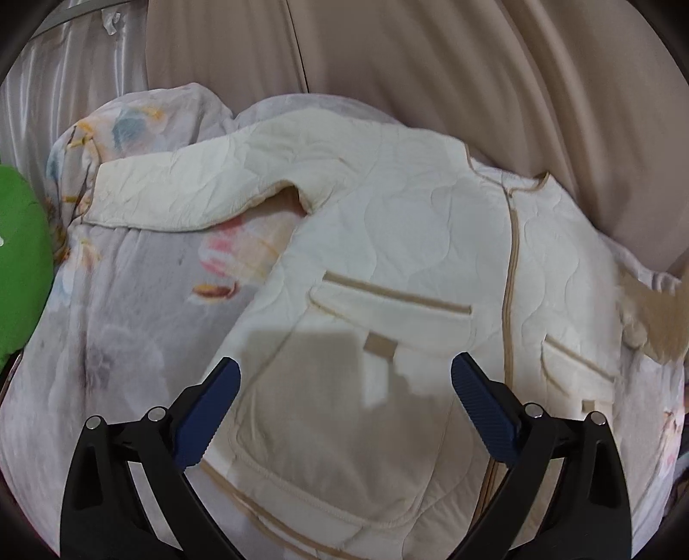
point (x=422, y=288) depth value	29 cm.
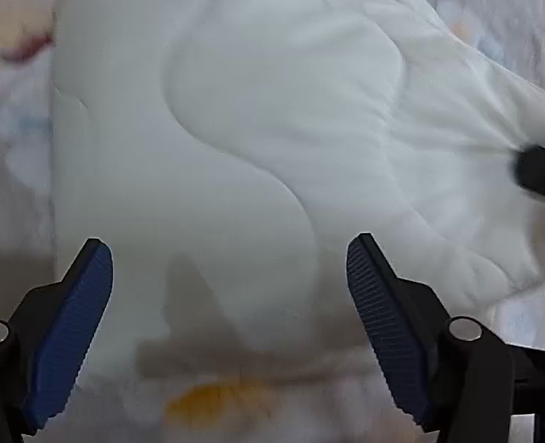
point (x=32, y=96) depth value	29 cm.
